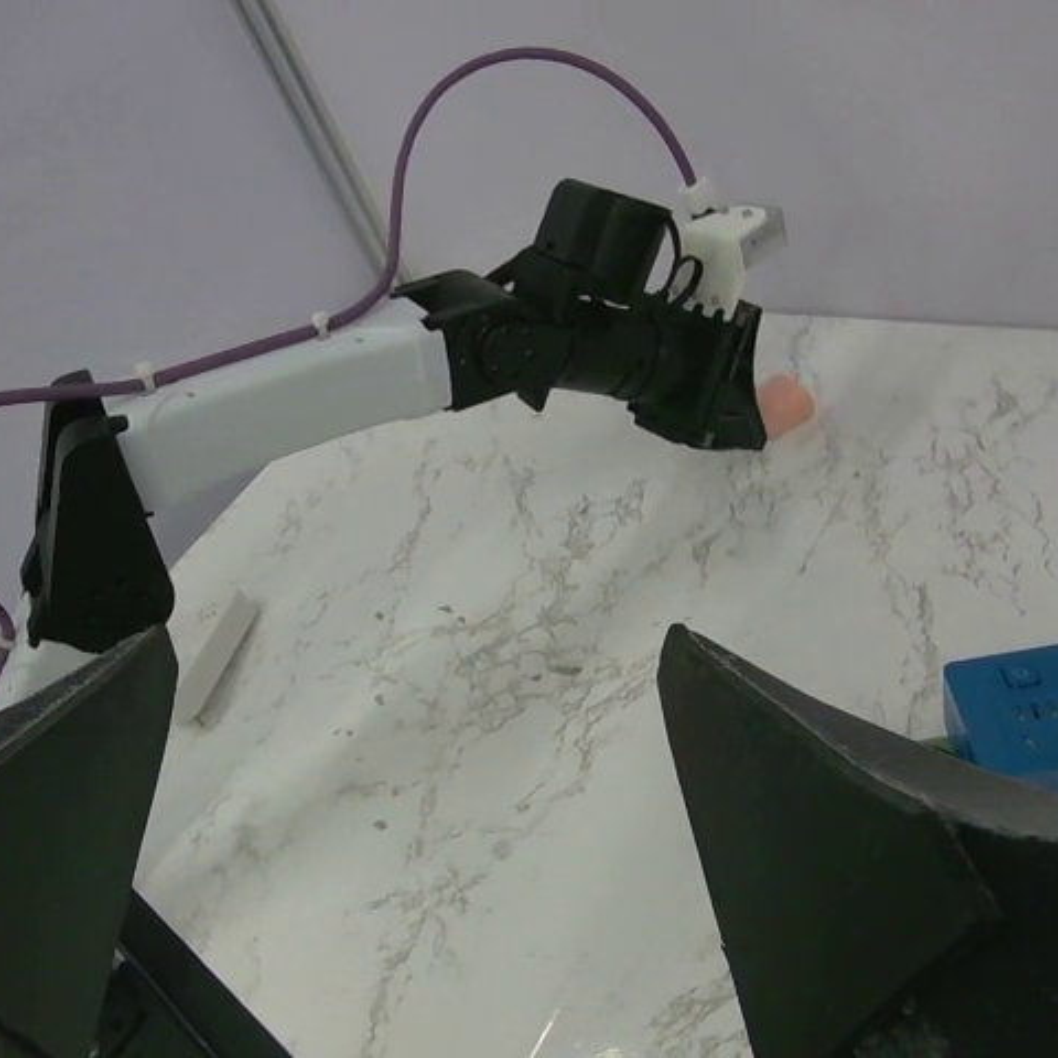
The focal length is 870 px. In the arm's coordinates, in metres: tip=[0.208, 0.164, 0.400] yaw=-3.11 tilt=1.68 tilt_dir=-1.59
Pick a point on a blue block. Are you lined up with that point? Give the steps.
Blue block: at (1030, 715)
Where the gripper would land if lowered vertically: below the image
Offset right in the image ≈ 0.167 m
Offset up in the image ≈ 0.127 m
Image right, in the arm's axes = (cos(yaw), sin(yaw)) = (cos(-3.11), sin(-3.11)) = (-1.000, -0.032)
Image up, in the arm's axes = (-sin(yaw), cos(yaw)) = (0.032, -1.000)
Move = offset right × image right + offset up × image up = 0.167 × (-1.000, -0.032) + 0.127 × (0.032, -1.000) = (-0.163, -0.132) m
Goal = tip + move = (0.208, 0.164) + (-0.163, -0.132) = (0.045, 0.032) m
Distance to move = √((-0.163)² + (-0.132)²) = 0.210 m
Lined up (within 0.02 m)? 0.210 ≥ 0.02, so no
